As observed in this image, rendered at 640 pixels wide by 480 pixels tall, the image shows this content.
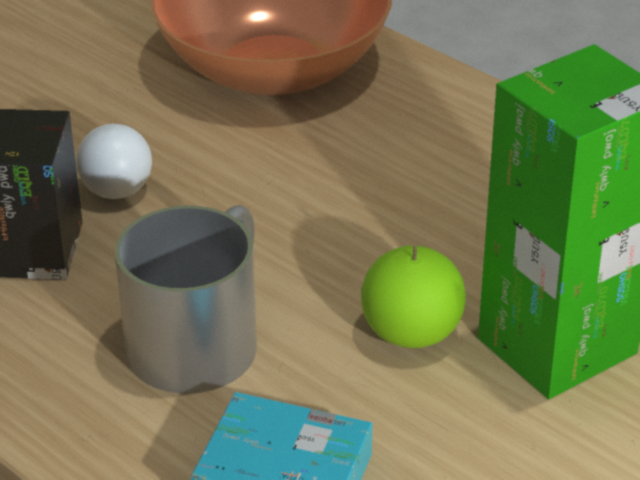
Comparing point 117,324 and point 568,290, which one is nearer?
point 568,290

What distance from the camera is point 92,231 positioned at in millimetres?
1144

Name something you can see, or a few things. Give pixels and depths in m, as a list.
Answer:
- ball (114, 161): 1.137 m
- box (564, 221): 0.928 m

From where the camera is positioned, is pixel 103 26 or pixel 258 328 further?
pixel 103 26

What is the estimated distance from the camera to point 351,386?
1.021m

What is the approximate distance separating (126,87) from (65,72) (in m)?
0.055

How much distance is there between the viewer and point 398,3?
3.121m

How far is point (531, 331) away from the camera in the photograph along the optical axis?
997 mm

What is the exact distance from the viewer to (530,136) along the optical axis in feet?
3.036

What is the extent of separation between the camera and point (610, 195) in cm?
93.5

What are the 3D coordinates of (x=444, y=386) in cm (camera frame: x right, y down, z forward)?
(7.7, 9.0, 102.0)

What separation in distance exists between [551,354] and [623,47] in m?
2.089

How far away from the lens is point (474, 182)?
1186mm

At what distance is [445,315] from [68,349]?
0.239 meters

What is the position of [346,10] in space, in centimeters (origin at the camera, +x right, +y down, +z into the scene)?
(2.1, -18.3, 132.6)

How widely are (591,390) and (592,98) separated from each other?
0.197 m

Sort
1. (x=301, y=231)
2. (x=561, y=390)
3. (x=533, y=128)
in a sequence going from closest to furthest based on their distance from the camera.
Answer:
(x=533, y=128)
(x=561, y=390)
(x=301, y=231)

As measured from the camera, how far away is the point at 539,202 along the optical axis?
94.1 cm
